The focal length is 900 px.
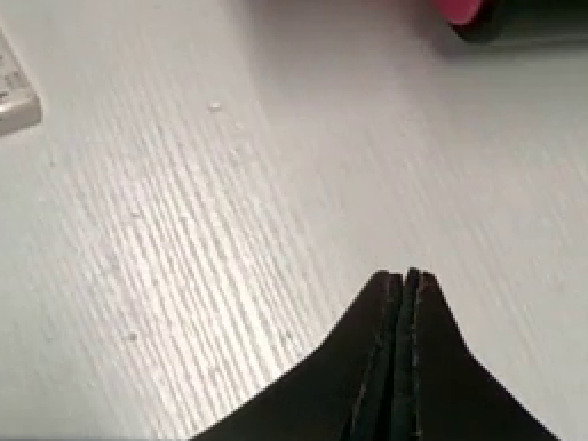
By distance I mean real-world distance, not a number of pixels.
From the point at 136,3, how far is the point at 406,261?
0.463 feet

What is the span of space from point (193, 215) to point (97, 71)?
6.3 centimetres

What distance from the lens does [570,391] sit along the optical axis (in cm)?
35.0

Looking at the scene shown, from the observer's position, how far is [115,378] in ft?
1.029

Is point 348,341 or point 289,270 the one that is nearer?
point 348,341

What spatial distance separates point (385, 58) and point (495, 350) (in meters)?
0.127

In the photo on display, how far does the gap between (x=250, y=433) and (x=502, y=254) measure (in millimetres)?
287

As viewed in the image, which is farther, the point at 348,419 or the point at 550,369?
the point at 550,369

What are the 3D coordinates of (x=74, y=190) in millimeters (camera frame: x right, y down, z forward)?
(-74, -11, 326)

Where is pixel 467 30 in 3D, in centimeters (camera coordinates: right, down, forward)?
(6.9, -7.6, 35.0)

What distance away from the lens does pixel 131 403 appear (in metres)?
0.313

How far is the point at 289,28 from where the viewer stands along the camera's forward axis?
35.9cm

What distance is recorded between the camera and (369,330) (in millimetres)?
116

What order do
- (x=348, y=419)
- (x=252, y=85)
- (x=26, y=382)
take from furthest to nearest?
(x=252, y=85) > (x=26, y=382) > (x=348, y=419)

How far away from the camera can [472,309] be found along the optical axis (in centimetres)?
34.9

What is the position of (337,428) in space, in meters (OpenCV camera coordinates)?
(0.004, 0.020, 0.085)

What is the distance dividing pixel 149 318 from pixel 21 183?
0.063 meters

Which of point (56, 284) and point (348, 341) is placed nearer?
point (348, 341)

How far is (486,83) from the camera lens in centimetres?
37.4

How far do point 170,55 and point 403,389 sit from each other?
0.880 feet

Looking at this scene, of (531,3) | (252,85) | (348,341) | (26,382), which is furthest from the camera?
(252,85)

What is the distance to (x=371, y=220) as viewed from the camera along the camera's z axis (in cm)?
34.8

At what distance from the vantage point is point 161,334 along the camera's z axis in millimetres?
320
